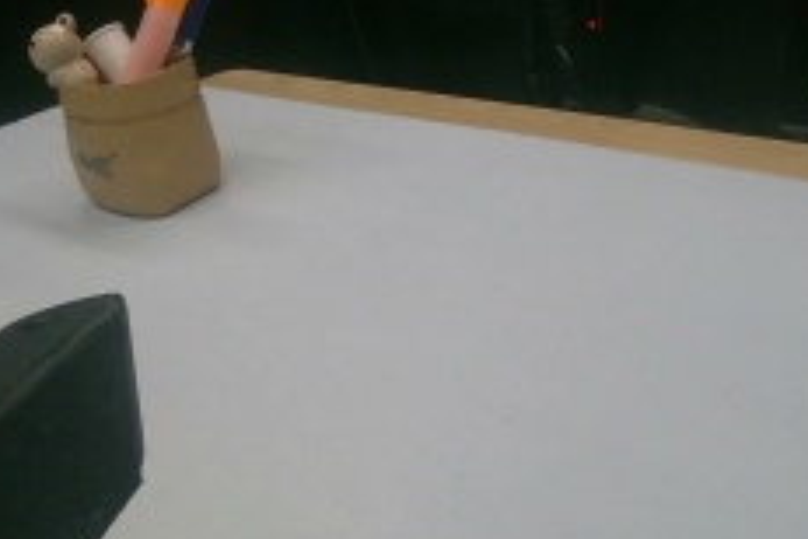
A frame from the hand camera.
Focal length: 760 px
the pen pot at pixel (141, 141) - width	0.079 meters
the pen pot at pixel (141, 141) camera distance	0.405 meters
